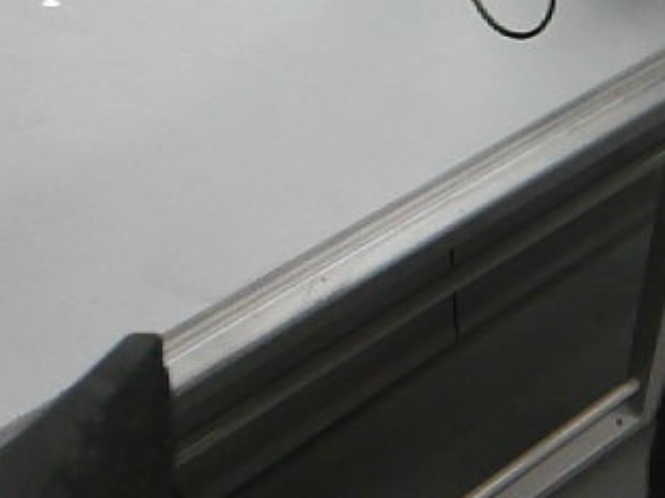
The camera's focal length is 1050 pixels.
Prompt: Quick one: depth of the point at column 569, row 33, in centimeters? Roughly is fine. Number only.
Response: 37

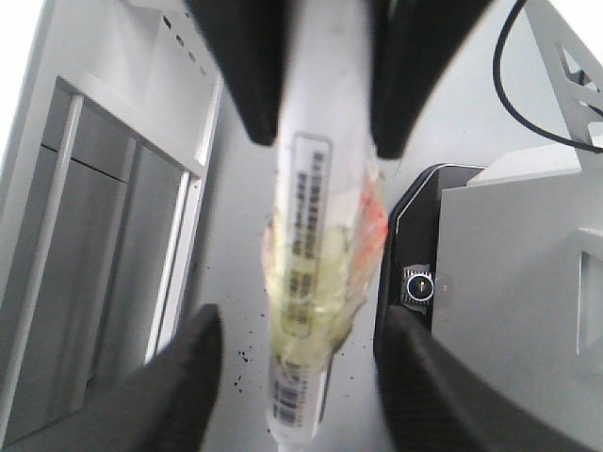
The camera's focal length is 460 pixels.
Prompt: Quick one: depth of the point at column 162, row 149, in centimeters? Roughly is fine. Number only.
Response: 54

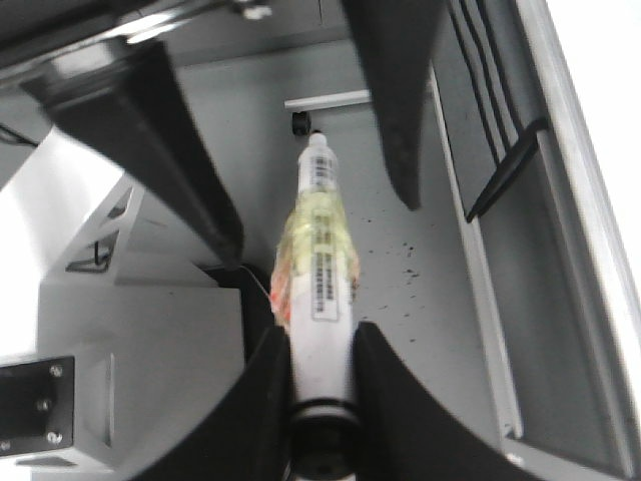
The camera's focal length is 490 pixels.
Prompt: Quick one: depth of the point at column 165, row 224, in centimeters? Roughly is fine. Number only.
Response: 121

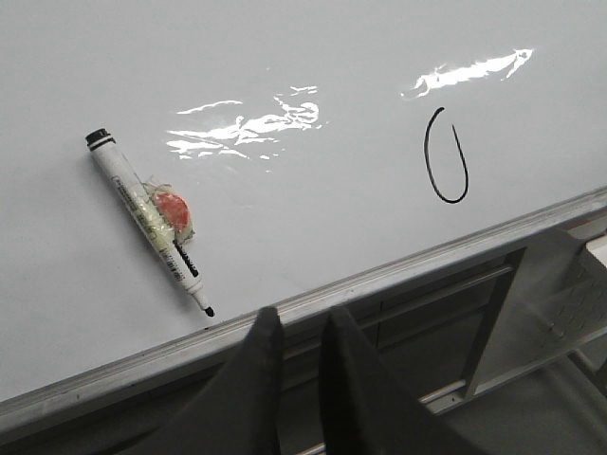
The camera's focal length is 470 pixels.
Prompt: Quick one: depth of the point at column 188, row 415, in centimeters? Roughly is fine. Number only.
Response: 7

